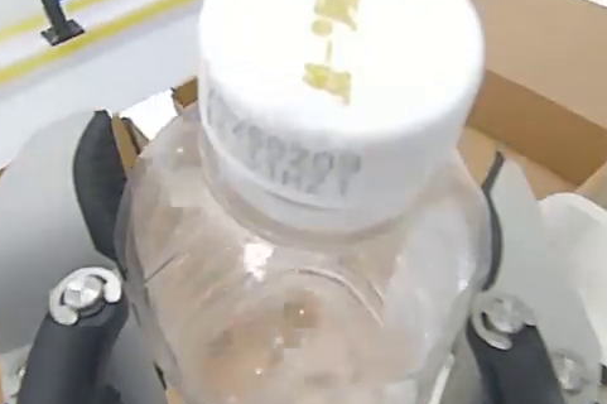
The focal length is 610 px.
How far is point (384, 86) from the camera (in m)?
0.073
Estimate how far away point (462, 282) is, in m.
0.099
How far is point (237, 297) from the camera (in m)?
0.094
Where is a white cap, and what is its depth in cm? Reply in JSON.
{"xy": [340, 48], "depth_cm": 7.6}
